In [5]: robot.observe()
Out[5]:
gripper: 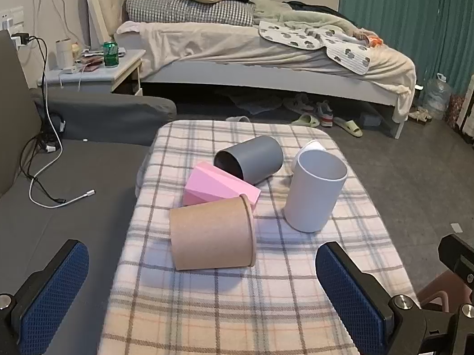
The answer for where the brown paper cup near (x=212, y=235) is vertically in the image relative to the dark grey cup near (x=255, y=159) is down.
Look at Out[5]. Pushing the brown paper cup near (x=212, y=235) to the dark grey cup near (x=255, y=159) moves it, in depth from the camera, farther
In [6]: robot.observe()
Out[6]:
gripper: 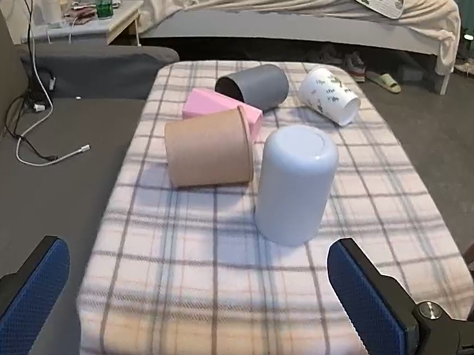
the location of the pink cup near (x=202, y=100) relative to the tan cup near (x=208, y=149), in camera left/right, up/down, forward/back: 5 mm to the left, 64 mm up and 95 mm forward
